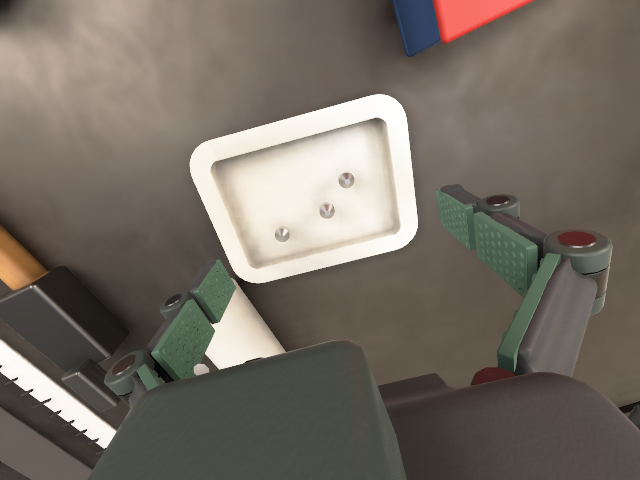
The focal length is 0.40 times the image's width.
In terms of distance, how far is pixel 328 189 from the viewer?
0.753ft

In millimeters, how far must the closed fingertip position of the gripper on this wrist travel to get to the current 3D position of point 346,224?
75

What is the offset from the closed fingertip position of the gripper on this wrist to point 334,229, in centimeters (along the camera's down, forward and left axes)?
(-1.1, 7.2, -0.8)

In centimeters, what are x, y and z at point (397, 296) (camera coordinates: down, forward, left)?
(5.8, 28.2, -8.0)

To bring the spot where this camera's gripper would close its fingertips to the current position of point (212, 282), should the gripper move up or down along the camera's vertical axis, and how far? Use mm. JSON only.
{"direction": "down", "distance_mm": 24}

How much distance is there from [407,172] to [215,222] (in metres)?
0.16

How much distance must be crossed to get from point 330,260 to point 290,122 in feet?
0.38

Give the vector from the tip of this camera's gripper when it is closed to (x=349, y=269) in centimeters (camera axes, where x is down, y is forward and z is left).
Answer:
(2.7, 9.4, -2.4)

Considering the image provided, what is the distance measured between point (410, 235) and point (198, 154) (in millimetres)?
180

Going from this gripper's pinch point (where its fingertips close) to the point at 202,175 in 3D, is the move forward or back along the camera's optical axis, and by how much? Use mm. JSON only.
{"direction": "forward", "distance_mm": 32}

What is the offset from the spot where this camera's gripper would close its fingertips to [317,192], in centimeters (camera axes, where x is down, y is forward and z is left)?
(-4.2, 5.8, 0.7)

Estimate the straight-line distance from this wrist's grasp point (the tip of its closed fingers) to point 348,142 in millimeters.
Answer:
91

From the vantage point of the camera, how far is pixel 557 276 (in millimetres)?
78

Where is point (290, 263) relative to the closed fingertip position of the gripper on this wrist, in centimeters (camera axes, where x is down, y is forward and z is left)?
(1.9, 6.7, 3.1)

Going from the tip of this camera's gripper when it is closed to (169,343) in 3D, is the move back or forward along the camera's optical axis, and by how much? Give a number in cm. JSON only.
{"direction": "back", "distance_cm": 5.5}

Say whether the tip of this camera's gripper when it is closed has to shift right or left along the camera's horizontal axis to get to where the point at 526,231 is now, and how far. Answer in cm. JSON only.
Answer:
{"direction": "right", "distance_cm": 7.1}

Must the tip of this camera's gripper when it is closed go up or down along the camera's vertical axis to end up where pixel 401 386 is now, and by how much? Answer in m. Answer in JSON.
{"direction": "down", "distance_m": 0.027}

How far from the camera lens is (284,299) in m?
0.28

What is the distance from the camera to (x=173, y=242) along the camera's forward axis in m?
0.24

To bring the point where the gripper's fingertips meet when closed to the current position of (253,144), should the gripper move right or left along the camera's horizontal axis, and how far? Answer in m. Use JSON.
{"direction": "left", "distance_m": 0.053}
